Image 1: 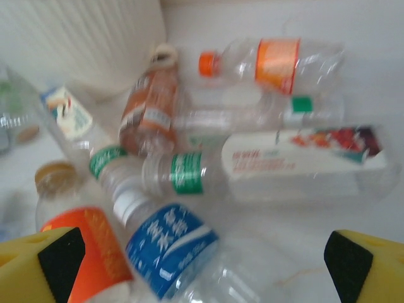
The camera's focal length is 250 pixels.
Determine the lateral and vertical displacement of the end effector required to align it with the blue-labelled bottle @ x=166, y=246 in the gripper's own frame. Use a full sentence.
Pointing the fingers straight at the blue-labelled bottle @ x=166, y=246 calls for a shift of 2.6 cm to the left and 6.9 cm down.
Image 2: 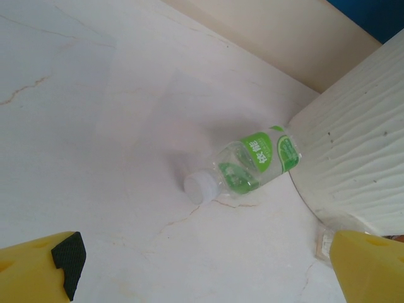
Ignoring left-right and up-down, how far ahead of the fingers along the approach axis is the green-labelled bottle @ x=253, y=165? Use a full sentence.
In the gripper's forward direction, the gap from the tips to the green-labelled bottle @ x=253, y=165 measures 15.3 cm.
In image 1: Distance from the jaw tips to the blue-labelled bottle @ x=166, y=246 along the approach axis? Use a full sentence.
Only counting the approach direction, the blue-labelled bottle @ x=166, y=246 is forward of the fingertip plane by 5.9 cm.
